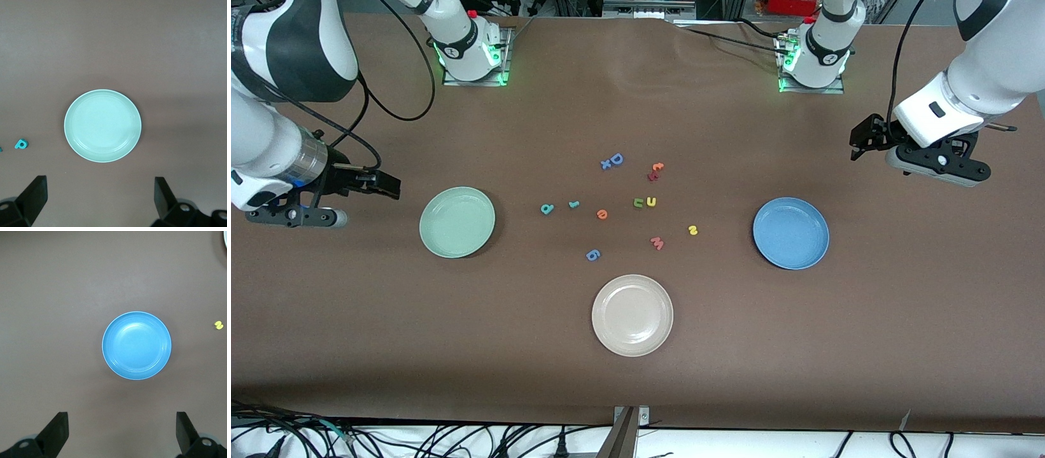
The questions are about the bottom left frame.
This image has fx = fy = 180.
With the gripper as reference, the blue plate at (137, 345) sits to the right.
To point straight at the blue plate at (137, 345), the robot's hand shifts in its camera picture up.
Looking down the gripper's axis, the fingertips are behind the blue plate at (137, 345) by 38.0 centimeters.
